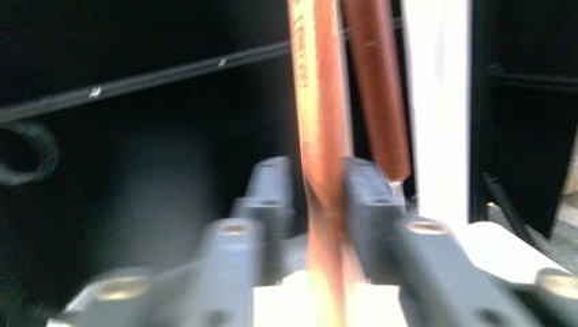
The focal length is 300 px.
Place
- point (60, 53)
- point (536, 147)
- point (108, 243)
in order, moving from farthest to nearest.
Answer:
point (108, 243), point (536, 147), point (60, 53)

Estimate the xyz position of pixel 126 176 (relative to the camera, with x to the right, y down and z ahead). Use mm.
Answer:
(-600, 50, 1090)

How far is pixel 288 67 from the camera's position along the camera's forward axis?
110.8 cm

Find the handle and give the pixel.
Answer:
[321, 136]

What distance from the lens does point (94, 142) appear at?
1.032 metres

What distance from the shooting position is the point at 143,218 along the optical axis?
1144 millimetres

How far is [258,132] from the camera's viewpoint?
1.142 metres

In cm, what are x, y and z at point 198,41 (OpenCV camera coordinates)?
(-30.9, -41.7, 101.2)

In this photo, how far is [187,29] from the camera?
3.261ft

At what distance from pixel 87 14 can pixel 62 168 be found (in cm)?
52.4

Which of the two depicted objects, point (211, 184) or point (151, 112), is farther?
point (211, 184)

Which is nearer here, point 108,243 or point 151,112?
point 151,112

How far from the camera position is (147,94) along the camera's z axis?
3.362 ft

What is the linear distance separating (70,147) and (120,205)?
262 mm

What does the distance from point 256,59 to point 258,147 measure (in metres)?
0.328

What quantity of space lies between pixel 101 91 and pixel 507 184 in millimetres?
1537

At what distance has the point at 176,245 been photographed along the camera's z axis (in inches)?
47.04

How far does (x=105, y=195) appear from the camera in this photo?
1.093 m
